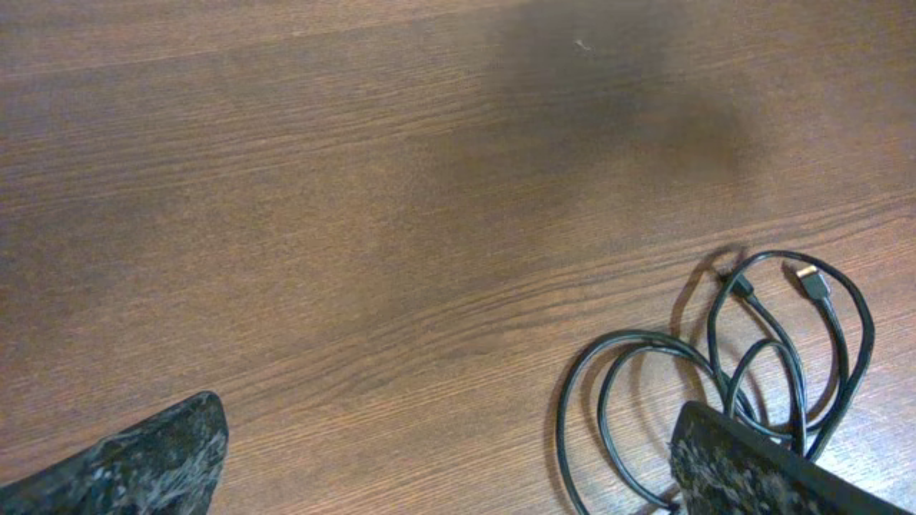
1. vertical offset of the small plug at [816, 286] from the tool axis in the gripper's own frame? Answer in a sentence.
The gripper's vertical error to the small plug at [816, 286], expressed in its own frame, is 10.8 cm down.
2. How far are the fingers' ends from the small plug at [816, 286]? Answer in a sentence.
The gap between the jaw tips and the small plug at [816, 286] is about 39.1 cm.
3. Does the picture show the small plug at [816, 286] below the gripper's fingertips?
No.
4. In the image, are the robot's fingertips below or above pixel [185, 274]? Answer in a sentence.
The robot's fingertips appear below pixel [185, 274] in the image.
